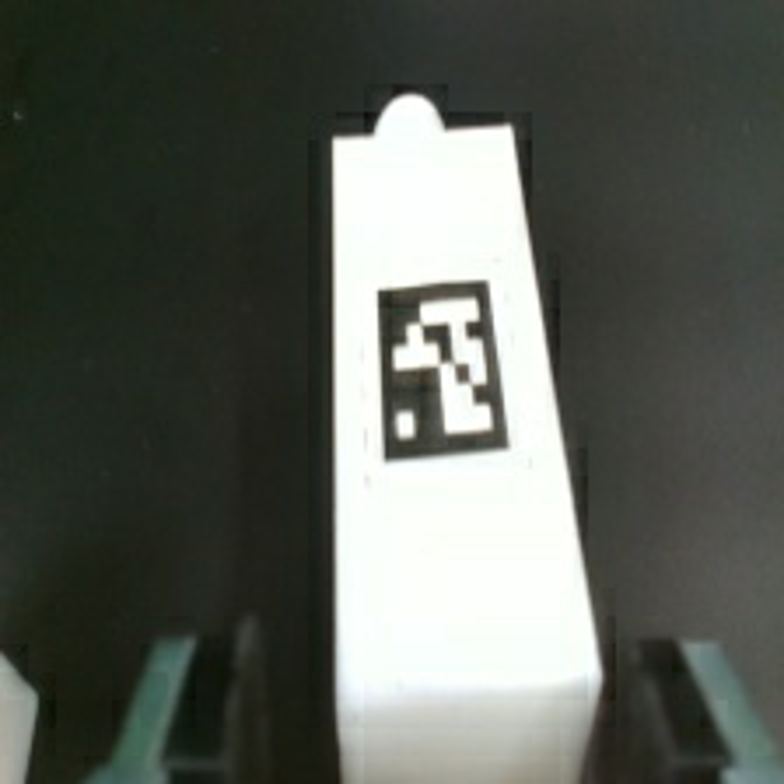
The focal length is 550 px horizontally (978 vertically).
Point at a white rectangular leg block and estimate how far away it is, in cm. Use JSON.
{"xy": [467, 642], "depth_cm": 7.3}
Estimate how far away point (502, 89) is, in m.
0.166
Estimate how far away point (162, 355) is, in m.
0.132
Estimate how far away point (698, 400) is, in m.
0.129
